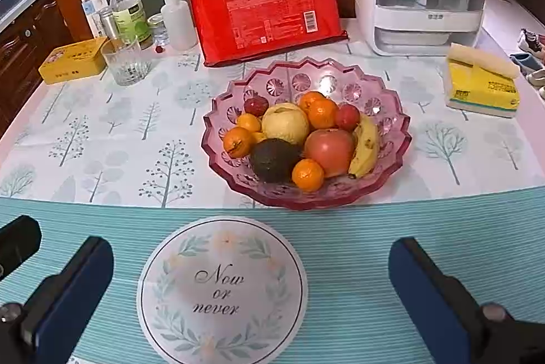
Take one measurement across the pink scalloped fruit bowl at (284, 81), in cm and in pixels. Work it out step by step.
Physical span ≈ 27.3 cm
Edge pixels: (201, 143), (408, 124)
Apparent span = √((408 − 201)² + (143 − 124)²) = 208 px
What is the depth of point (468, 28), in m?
0.533
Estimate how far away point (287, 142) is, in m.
0.427
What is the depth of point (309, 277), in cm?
36.4
